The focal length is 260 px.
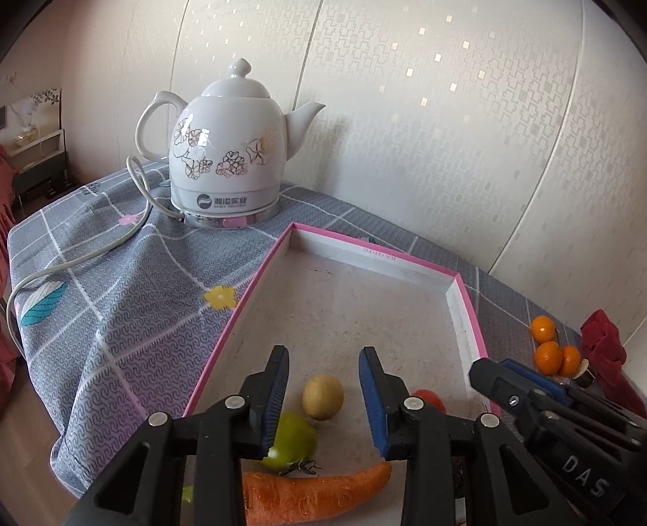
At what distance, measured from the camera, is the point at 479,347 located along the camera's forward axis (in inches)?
7.10

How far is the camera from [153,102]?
0.217 metres

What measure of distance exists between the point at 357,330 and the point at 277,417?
0.134 meters

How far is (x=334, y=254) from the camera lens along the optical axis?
0.271 meters

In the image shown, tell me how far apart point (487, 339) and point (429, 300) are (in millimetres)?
81

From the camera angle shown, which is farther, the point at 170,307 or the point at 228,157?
the point at 228,157

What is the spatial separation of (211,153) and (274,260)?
5.23 inches

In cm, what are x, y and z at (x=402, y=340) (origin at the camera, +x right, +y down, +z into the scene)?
(6.7, 6.4, 20.6)

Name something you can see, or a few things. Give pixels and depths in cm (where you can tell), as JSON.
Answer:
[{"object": "cord", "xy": [71, 261]}, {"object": "green fruit", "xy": [292, 441], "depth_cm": 10.1}, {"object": "white floral kettle", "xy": [230, 153], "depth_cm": 23.8}, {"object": "carrot", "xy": [312, 495], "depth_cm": 8.2}, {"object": "yellow-brown round fruit", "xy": [323, 397], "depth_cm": 12.3}, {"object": "pink-rimmed tray", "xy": [468, 312], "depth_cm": 21.5}]

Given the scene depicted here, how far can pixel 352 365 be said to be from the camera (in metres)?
0.177

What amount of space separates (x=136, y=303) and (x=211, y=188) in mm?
152

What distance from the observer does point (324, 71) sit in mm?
329

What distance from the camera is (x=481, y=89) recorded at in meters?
0.244

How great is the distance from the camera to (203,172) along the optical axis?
241 mm

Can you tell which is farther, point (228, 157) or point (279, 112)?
point (279, 112)

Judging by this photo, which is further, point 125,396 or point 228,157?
point 228,157

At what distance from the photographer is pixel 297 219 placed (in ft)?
1.097

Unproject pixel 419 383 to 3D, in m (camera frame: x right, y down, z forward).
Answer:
(0.074, 0.090, 0.173)
